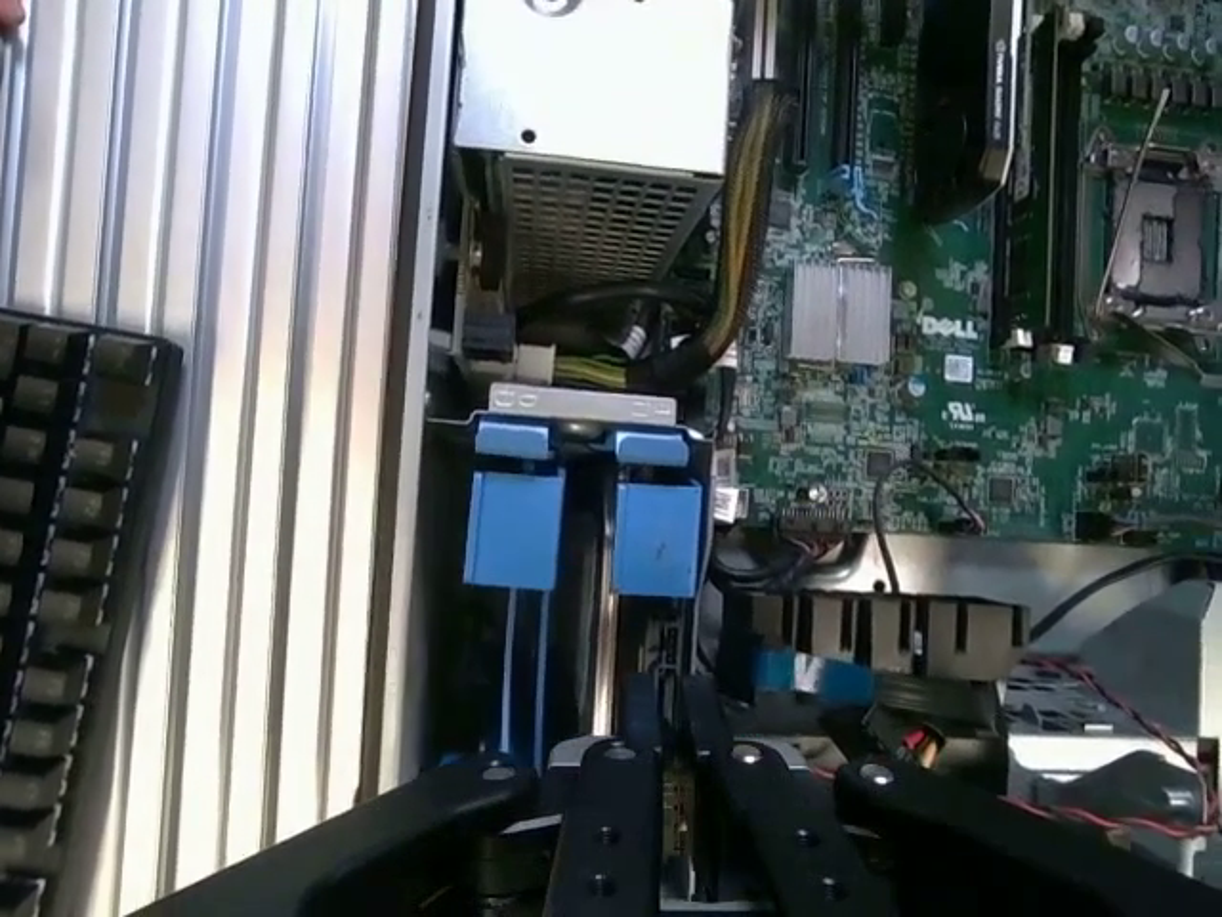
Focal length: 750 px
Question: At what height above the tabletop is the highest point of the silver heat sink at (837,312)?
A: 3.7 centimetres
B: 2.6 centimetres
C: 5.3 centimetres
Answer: B: 2.6 centimetres

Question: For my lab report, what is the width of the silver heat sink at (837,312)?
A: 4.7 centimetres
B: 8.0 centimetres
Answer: A: 4.7 centimetres

